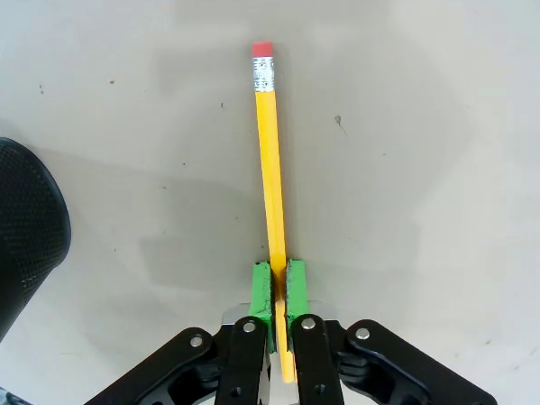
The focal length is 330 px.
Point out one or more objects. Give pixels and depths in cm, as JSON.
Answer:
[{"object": "yellow pencil", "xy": [269, 168], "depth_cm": 12.0}]

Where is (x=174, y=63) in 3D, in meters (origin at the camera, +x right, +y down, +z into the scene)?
(-0.035, -0.050, 0.108)

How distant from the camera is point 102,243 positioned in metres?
0.145

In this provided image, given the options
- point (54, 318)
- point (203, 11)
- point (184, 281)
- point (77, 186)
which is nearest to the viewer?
point (203, 11)

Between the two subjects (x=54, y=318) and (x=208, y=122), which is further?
(x=54, y=318)

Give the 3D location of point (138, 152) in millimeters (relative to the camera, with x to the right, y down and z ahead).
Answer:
(-53, -20, 124)

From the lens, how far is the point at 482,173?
0.410 feet

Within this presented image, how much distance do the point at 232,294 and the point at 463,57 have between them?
0.149 metres

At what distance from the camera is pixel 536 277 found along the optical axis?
0.155m

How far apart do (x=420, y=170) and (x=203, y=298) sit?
119 millimetres

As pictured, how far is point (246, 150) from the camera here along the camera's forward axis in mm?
123

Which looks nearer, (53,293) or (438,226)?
(438,226)

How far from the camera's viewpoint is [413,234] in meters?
0.140

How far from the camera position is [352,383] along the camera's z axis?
9.5 cm

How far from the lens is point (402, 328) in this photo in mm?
170

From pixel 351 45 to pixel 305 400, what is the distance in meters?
0.111

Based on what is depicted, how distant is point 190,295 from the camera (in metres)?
0.159

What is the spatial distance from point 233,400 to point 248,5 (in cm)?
12.0
